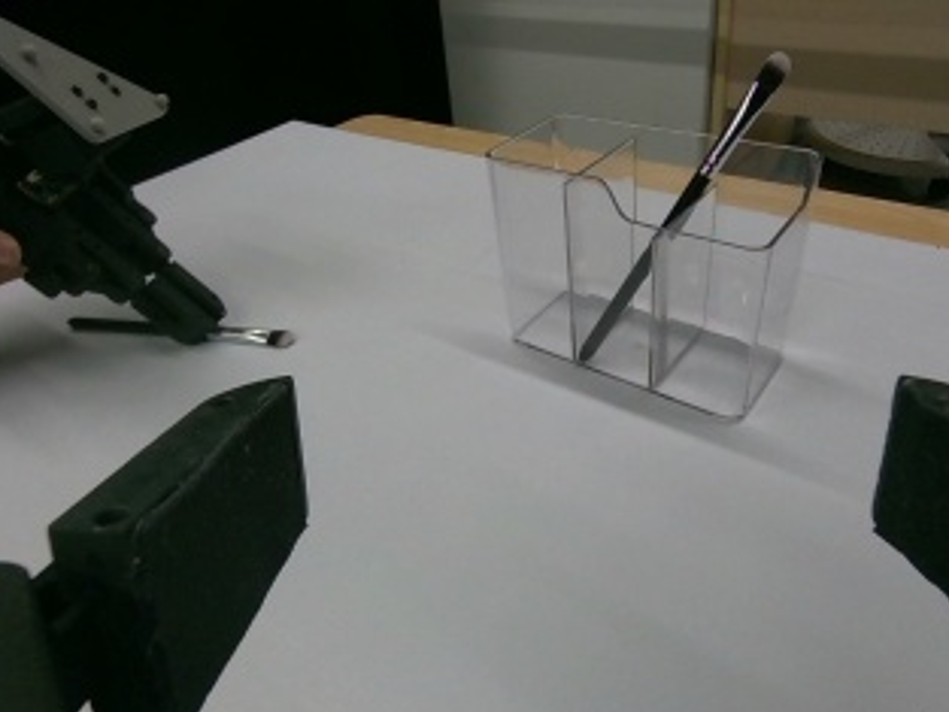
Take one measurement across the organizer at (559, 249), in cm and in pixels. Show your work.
Physical size ≈ 11.4 cm
Edge pixels: (609, 375), (660, 129)
Apparent size = √((660 − 609)² + (375 − 129)²) = 251 px
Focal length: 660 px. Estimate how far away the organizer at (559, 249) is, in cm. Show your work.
Distance = focal length × physical size ÷ apparent size = 660 × 11.4 ÷ 251 = 30.0 cm
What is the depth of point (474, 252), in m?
0.428
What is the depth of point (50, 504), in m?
0.281
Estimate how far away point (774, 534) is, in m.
0.239
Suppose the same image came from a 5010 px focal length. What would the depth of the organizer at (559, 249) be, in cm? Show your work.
Distance = focal length × physical size ÷ apparent size = 5010 × 11.4 ÷ 251 = 227.5 cm
